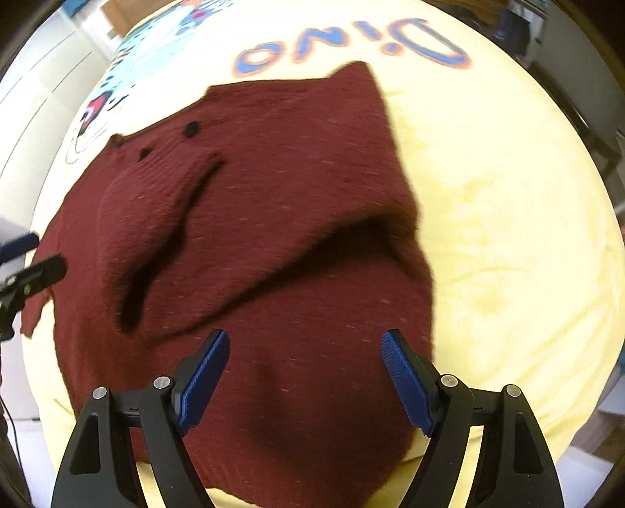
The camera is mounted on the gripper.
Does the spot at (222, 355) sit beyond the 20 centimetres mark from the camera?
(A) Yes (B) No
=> B
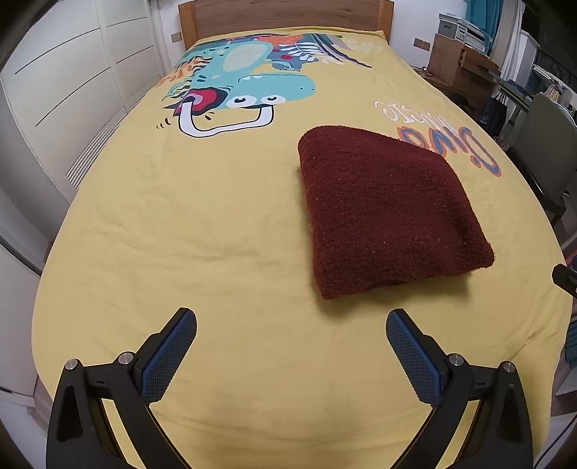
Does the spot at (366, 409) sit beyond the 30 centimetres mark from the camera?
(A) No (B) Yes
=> A
